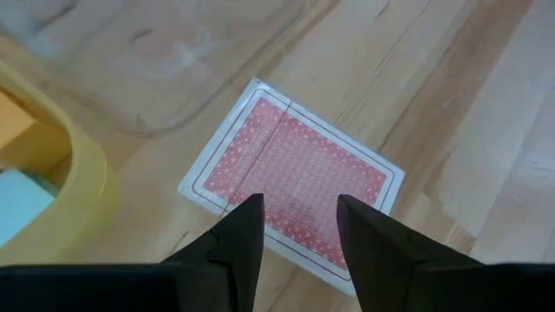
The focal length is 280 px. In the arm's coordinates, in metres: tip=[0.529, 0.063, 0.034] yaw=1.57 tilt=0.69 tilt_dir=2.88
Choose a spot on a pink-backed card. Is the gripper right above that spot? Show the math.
Pink-backed card: at (278, 154)
Where the gripper would land: (284, 218)
Error right in the image ≈ -0.003 m
Error up in the image ≈ 0.034 m
Image right, in the arm's axes = (cos(yaw), sin(yaw)) = (cos(1.57), sin(1.57)) = (0.001, 1.000)
Image up, in the arm's axes = (-sin(yaw), cos(yaw)) = (-1.000, 0.001)
Move = error right × image right + error up × image up = -0.003 × (0.001, 1.000) + 0.034 × (-1.000, 0.001) = (-0.034, -0.003) m
Goal = tip + move = (0.529, 0.063) + (-0.034, -0.003) = (0.495, 0.060) m
Length of the move = √((-0.034)² + (-0.003)²) = 0.034 m
Lined up (within 0.02 m)? 0.034 ≥ 0.02, so no
